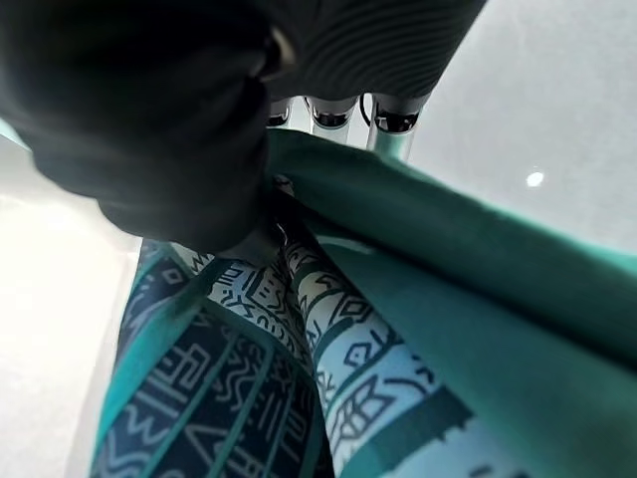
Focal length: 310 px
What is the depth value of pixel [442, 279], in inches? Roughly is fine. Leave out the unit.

3

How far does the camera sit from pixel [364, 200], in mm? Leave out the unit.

90

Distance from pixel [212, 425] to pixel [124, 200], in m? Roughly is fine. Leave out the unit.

0.05

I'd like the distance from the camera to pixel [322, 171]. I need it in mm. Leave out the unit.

95

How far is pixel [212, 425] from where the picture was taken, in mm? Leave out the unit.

64

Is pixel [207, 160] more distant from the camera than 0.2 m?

no

